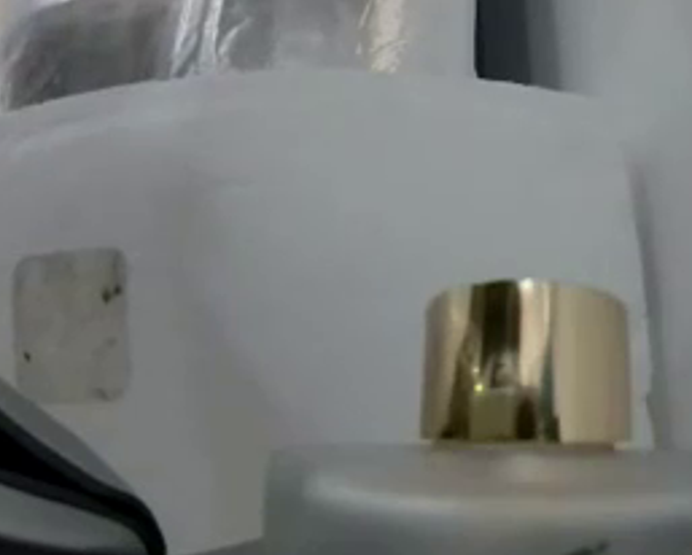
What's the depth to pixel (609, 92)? 0.186 metres.
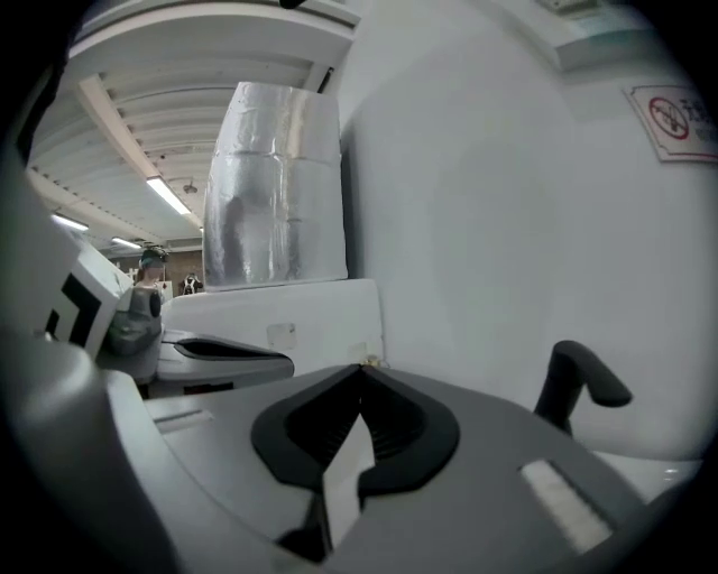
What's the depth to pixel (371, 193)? 0.445 metres.
